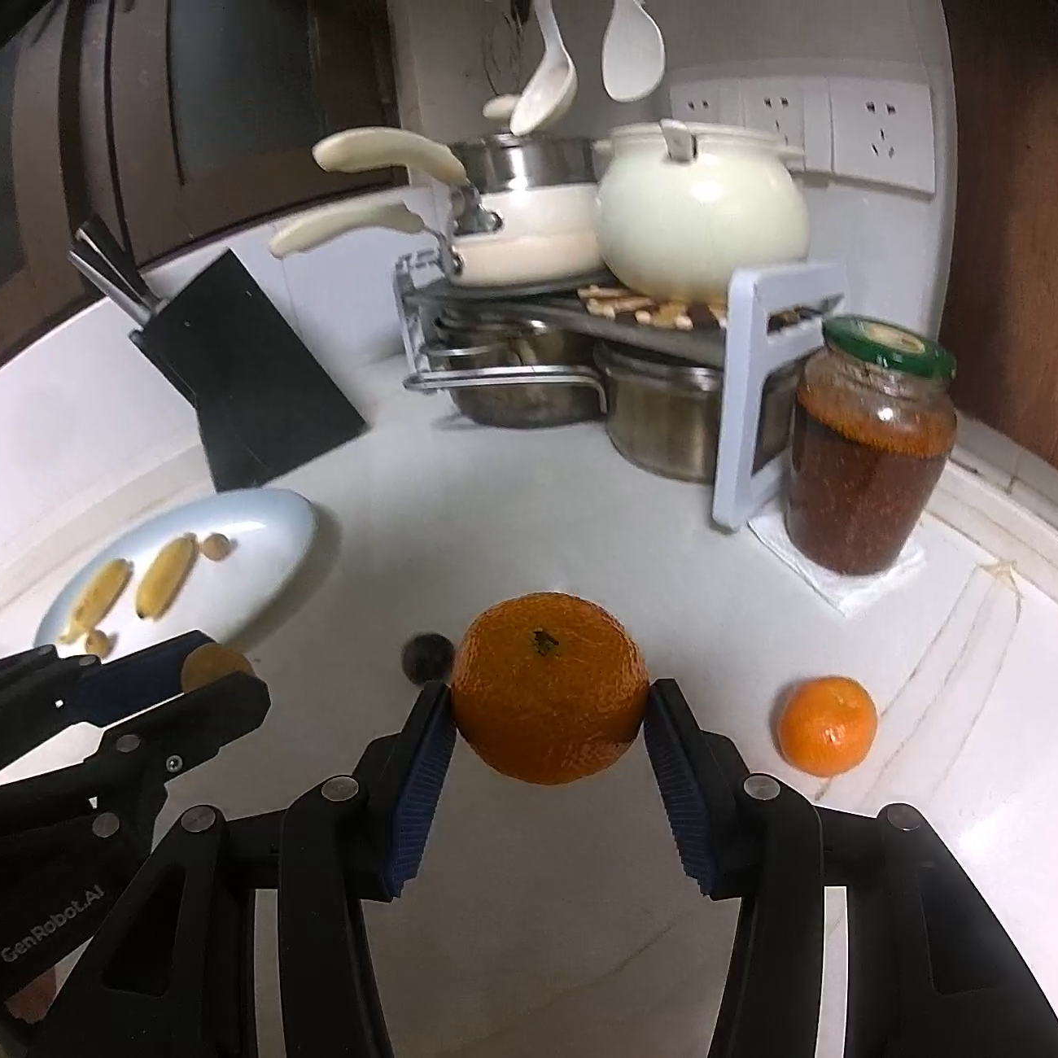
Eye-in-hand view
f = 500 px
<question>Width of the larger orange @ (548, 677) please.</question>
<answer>about 4.4 cm</answer>
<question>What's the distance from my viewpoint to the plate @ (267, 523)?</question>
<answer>about 36.8 cm</answer>
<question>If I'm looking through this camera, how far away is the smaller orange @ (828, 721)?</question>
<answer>about 17.7 cm</answer>
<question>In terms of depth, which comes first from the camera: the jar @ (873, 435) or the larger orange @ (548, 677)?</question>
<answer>the larger orange</answer>
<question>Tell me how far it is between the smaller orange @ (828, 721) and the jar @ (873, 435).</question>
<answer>about 14.6 cm</answer>
